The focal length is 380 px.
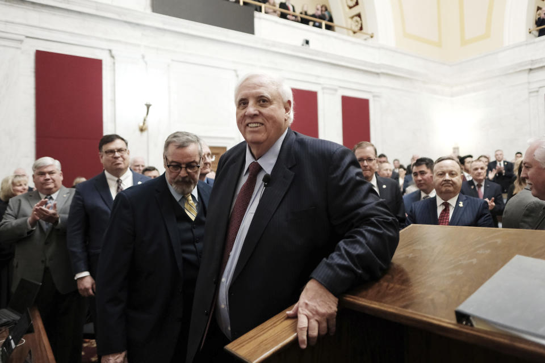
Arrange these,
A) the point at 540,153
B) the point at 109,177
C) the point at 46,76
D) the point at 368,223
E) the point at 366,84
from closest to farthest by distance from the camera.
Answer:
the point at 368,223 < the point at 540,153 < the point at 109,177 < the point at 46,76 < the point at 366,84

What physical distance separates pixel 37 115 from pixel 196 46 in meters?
3.87

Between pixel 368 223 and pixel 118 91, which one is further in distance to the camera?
pixel 118 91

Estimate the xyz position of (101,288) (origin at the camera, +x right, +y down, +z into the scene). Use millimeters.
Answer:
(-865, 543, 1932)

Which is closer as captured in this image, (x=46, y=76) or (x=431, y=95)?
(x=46, y=76)

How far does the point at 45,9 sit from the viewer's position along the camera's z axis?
7566 millimetres

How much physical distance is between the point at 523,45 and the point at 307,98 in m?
7.67

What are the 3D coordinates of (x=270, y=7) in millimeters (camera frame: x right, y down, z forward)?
(-57, -4952, 10844)

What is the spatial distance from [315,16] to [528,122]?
783 cm

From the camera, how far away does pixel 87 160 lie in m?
7.92

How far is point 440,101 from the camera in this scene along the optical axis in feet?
46.6

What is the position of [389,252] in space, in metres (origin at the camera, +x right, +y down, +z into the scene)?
(0.37, 0.23, 1.22)

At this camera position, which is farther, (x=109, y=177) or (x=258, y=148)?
(x=109, y=177)

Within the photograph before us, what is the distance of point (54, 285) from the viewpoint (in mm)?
3248

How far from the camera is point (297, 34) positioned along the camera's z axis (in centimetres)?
1099

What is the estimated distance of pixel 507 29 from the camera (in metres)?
13.4

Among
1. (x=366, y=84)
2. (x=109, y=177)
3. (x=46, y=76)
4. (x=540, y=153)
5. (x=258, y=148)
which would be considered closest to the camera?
(x=258, y=148)

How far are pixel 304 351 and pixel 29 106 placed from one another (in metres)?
8.28

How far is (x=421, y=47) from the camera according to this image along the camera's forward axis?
14.1m

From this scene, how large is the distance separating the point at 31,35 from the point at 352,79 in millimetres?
8546

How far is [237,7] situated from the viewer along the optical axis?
9828mm

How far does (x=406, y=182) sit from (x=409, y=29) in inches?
353

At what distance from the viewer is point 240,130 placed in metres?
1.64
